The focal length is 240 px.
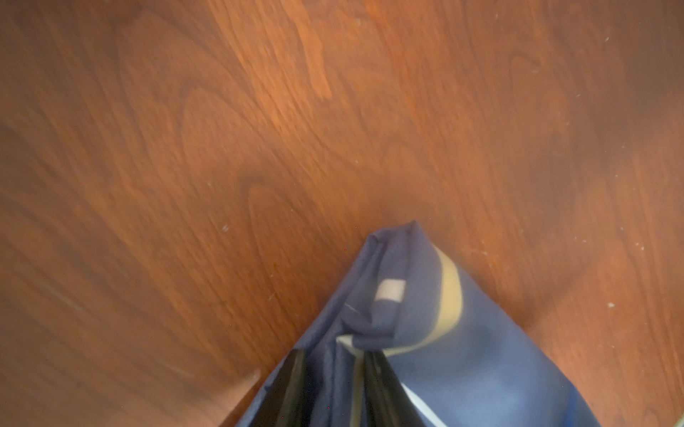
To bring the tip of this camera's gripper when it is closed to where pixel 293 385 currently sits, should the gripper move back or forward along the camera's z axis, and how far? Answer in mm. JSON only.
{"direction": "back", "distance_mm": 23}

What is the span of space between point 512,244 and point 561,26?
0.119 meters

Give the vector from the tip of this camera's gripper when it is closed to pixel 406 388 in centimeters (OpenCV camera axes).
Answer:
(2.7, 1.5, 0.0)

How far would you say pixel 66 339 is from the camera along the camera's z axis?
0.084 m

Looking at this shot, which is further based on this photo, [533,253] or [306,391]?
[533,253]

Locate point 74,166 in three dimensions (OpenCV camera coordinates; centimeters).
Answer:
(-9.0, -1.5, 8.1)

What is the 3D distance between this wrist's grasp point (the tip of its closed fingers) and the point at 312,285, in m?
0.027

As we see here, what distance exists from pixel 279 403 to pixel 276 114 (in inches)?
3.65

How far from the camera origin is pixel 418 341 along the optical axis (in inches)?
3.59

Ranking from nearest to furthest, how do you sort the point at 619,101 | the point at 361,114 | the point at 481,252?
the point at 361,114 < the point at 481,252 < the point at 619,101

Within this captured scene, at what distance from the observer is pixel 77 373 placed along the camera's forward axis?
3.39 inches

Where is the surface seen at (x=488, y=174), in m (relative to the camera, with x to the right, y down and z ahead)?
(0.081, -0.020, 0.129)

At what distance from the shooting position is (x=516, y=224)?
138 mm

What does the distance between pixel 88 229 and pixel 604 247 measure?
0.278 meters

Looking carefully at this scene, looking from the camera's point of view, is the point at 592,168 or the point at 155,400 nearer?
the point at 155,400

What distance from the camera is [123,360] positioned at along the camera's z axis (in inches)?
3.54

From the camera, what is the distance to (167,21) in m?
0.085

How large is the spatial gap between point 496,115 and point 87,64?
0.175 metres

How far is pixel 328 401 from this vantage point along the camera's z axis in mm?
78

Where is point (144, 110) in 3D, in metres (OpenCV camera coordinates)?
(-0.070, -0.035, 0.085)

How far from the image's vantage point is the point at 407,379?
0.096 meters

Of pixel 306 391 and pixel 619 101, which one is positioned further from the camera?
pixel 619 101

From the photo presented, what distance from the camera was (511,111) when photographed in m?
0.130

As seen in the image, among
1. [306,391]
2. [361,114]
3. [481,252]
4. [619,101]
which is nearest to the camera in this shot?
[306,391]

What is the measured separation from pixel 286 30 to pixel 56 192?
0.098m

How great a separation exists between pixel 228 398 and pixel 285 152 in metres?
0.100

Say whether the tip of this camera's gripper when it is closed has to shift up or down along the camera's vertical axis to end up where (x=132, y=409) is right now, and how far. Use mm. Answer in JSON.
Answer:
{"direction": "down", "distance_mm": 20}
